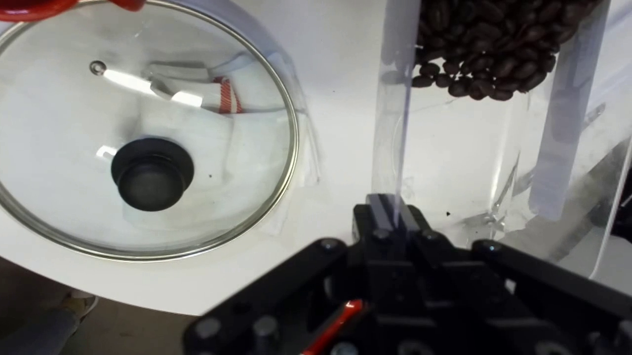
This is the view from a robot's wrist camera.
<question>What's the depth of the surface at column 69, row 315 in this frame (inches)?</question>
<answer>45.7 in</answer>
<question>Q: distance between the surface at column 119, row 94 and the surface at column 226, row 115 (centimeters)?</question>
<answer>8.2 cm</answer>
